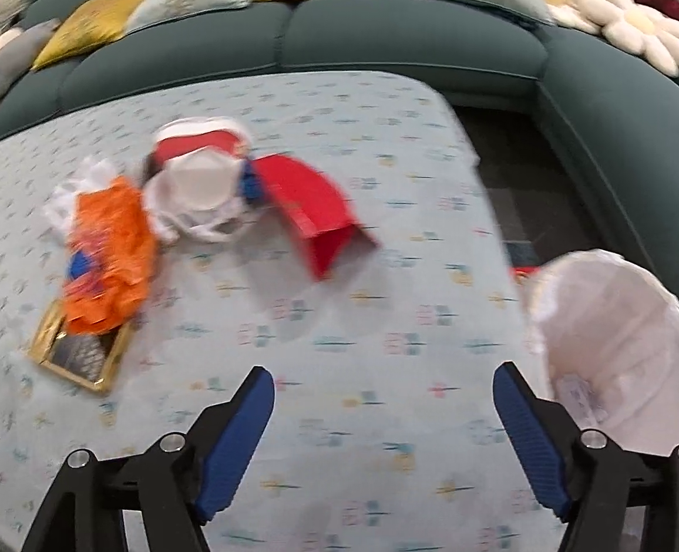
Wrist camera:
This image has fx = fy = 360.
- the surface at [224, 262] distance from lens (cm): 26.6
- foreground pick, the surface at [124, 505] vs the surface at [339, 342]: surface at [124, 505]
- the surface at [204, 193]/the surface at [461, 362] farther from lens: surface at [204, 193]
